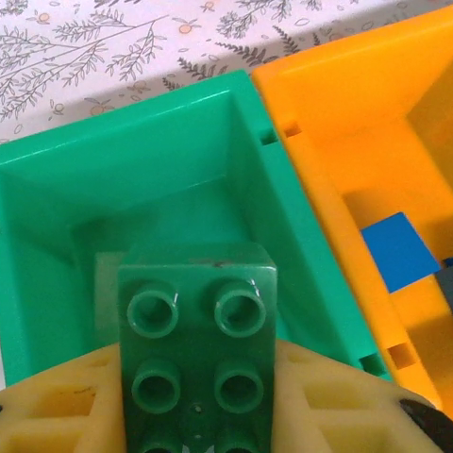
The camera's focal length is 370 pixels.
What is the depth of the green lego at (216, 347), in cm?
7.6
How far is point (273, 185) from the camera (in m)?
0.14
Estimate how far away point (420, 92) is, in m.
0.20
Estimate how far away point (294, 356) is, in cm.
8.2
